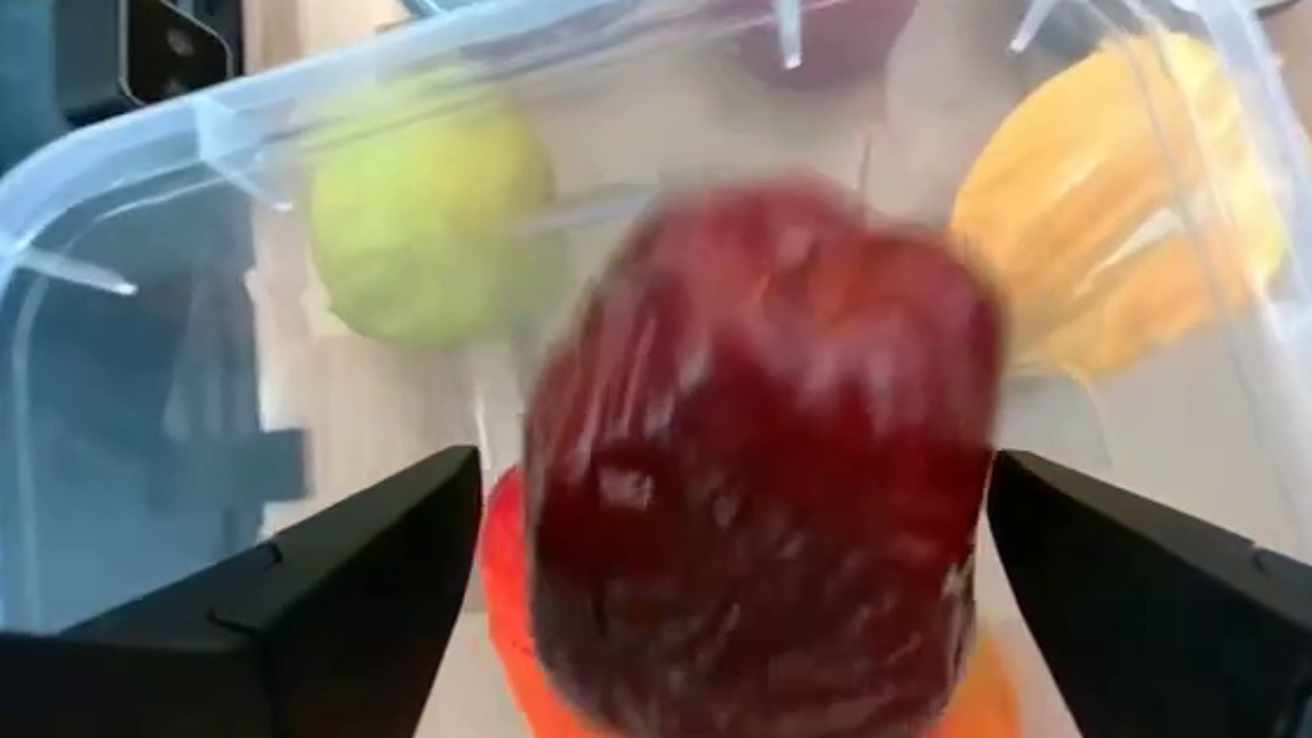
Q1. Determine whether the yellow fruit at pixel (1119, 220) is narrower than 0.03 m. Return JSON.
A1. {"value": false}

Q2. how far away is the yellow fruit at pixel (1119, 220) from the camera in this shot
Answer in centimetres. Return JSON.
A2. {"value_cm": 18.6}

